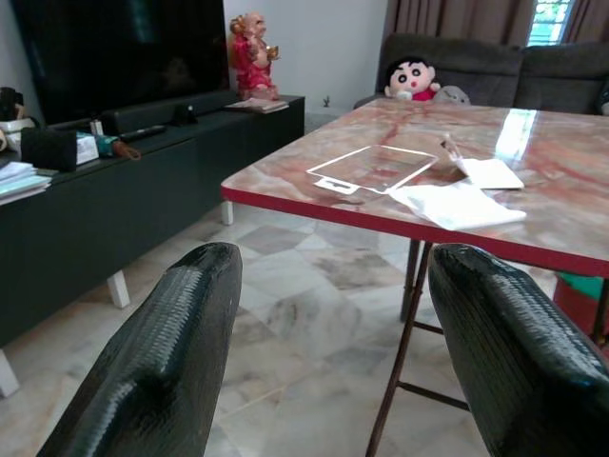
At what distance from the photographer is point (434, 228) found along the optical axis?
390 mm

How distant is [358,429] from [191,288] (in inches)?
40.12

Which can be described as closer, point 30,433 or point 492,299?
point 492,299

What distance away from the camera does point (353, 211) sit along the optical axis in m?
0.420

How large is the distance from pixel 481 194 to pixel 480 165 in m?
0.102

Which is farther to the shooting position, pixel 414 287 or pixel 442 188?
pixel 414 287

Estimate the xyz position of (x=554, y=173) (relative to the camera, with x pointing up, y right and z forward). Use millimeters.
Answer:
(72, 355, 553)

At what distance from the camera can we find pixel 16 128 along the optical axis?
1123 mm

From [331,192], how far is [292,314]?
3.070ft

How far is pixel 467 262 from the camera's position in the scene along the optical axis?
8.3 centimetres

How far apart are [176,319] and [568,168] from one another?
663 millimetres

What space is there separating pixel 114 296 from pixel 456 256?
143.7cm

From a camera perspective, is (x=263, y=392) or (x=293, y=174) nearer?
(x=293, y=174)

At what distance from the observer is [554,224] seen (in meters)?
0.403

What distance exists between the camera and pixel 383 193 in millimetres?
460

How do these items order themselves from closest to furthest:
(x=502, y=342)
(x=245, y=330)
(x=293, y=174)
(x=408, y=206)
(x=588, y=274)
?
(x=502, y=342), (x=588, y=274), (x=408, y=206), (x=293, y=174), (x=245, y=330)

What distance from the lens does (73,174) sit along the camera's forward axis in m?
0.975

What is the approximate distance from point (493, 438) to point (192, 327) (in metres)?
0.057

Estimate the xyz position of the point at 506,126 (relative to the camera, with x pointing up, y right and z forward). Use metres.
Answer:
(0.215, 0.439, 0.849)

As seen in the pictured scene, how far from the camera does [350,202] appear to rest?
0.440 m

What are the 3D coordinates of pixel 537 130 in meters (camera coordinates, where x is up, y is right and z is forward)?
(0.197, 0.489, 0.819)

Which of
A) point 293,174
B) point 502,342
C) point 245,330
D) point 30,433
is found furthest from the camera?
point 245,330

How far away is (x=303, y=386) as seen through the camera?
1.069 m
